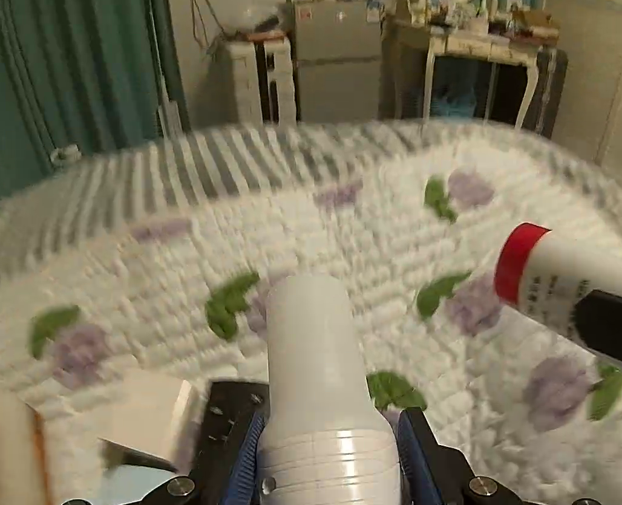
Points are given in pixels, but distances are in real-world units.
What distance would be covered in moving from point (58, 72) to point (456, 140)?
209.9cm

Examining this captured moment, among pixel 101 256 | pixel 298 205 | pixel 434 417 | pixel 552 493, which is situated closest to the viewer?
pixel 552 493

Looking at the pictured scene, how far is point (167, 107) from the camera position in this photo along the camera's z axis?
185.7 cm

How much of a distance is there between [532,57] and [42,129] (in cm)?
269.0

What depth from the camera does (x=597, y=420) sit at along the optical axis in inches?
5.43

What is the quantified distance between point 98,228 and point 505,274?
0.29 m

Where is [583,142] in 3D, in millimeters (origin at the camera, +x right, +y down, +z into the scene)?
(1629, -769, 1769)

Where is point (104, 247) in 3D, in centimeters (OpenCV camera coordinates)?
(-15.2, -0.9, 24.6)

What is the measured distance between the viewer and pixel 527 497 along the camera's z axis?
5.32 inches

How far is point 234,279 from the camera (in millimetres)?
249

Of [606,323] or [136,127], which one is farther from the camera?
[136,127]

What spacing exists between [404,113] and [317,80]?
662mm

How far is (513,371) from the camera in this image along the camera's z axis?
0.627ft

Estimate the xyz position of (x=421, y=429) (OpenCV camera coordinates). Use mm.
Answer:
(33, 52, 98)

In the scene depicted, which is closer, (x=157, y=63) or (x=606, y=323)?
(x=606, y=323)

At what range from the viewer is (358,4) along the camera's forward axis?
1.41 metres

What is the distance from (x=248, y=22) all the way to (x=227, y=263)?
1557mm

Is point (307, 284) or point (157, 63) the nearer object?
point (307, 284)

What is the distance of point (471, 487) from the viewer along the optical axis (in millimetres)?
69

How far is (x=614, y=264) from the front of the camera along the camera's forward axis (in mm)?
96

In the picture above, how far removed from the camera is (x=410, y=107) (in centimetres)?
196.7

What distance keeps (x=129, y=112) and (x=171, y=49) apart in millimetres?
422

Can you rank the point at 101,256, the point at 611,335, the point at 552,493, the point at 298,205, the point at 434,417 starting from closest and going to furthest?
the point at 611,335, the point at 552,493, the point at 434,417, the point at 101,256, the point at 298,205
